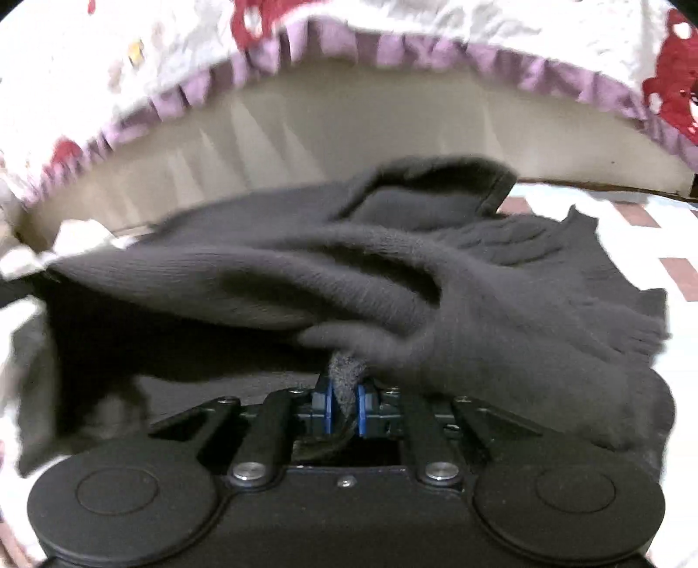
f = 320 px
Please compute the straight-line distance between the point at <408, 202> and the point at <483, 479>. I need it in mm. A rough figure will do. About 277 mm
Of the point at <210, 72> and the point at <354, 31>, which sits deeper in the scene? The point at <210, 72>
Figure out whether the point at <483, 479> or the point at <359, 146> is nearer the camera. The point at <483, 479>
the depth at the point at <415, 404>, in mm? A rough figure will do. About 86 mm
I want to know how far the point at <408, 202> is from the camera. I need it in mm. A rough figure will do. About 294 mm
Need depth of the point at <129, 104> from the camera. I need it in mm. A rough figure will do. About 350 mm
